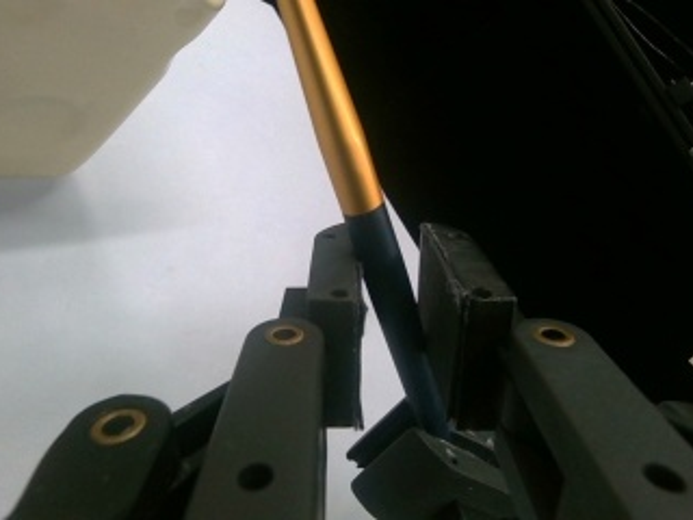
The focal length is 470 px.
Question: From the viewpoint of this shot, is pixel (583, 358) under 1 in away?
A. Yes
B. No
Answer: B.

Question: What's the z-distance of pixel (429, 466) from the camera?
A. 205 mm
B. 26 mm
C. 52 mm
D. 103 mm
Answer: D.

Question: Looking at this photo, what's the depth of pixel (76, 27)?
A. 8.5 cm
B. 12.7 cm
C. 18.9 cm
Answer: B.

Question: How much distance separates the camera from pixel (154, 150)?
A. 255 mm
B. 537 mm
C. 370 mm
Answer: A.

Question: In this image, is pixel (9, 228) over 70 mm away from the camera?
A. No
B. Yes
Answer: B.

